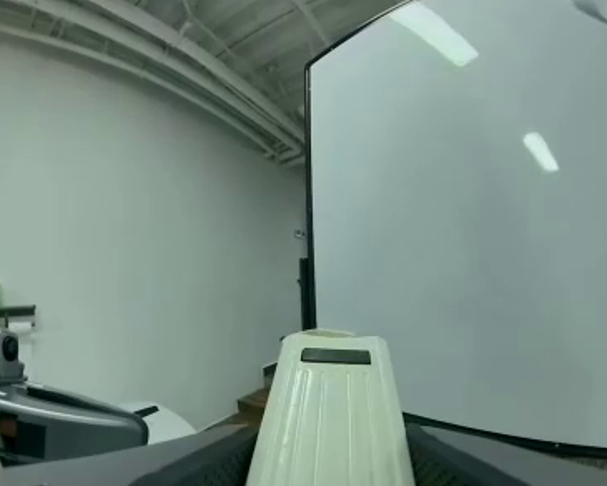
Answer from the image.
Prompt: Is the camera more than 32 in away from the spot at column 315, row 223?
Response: nope

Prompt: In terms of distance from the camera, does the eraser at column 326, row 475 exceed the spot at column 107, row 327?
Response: nope

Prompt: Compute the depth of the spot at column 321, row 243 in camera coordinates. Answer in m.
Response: The depth is 0.585 m.

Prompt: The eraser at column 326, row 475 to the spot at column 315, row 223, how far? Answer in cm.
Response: I'd say 56.4 cm.

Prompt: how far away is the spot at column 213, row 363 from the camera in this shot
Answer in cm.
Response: About 187.9 cm from the camera.

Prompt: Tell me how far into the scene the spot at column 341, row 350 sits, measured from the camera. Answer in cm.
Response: I'd estimate 10.1 cm.

